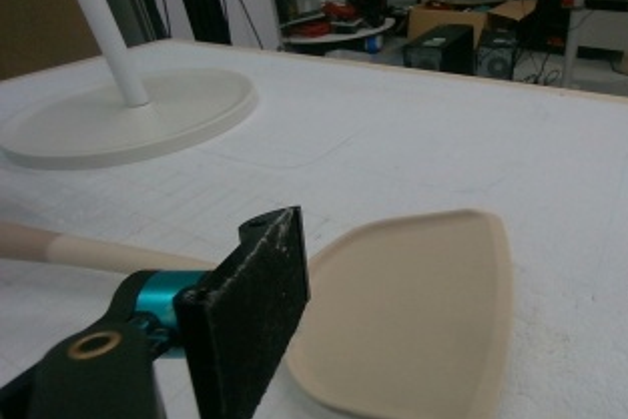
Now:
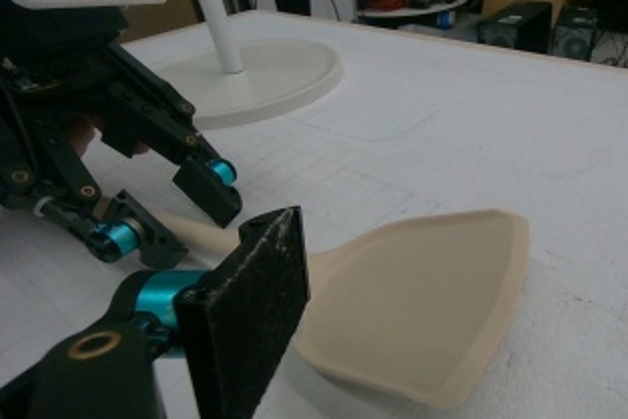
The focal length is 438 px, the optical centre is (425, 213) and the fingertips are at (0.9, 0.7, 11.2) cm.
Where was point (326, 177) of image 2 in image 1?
[237, 208]
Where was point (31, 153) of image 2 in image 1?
out of view
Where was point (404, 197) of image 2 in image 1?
[319, 223]
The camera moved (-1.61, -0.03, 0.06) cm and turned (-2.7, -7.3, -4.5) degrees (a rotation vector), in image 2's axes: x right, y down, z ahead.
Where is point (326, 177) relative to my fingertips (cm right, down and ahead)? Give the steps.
Same point in image 1: (237, 208)
Lens distortion: small
Without the rotation = (237, 208) rotated by (2.7, 7.3, 4.5) degrees = (301, 176)
Shift in x = 301 - 326 = -25 px
Pixels from centre = 301 - 425 = -124 px
Depth = (focal length * move right - pixels from centre * move ahead) / shift = (438 * (-1.61) - (-124) * 0.06) / (-25) = (-705.18 - (-7.44)) / (-25) = -697.74 / (-25) = 27.9 cm
Right of the camera = (x - centre x) * depth / focal length = (326 - 425) * 27.9 / 438 = -6.3 cm
Down from the camera = (y - centre y) * depth / focal length = (177 - 213) * 27.9 / 438 = -2.3 cm
From the fingertips = (right, down, depth) - fingertips = (-6.3, -2.3, 27.9) - (0.9, 0.7, 11.2) = (-7.2, -3.0, 16.7) cm
Between the fingers? no
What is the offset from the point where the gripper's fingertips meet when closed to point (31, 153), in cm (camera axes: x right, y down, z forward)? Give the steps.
Same point in image 1: out of view, so can't triangulate
Depth by eye: about 18.4 cm
Right of the camera: about -16.7 cm
Down from the camera: about -2.6 cm
From the fingertips = (right, down, depth) - fingertips = (-16.7, -2.6, 18.4) - (0.9, 0.7, 11.2) = (-17.6, -3.3, 7.2) cm
Between the fingers? no
